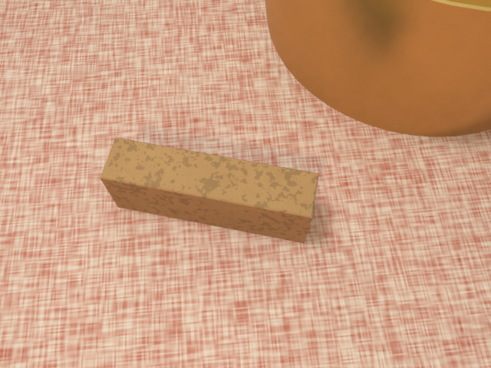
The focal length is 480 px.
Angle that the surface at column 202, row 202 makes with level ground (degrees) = 90
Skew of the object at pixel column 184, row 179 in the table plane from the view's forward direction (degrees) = 77
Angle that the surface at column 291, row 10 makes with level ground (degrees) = 87
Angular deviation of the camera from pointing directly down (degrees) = 26
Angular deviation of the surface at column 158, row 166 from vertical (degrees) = 90
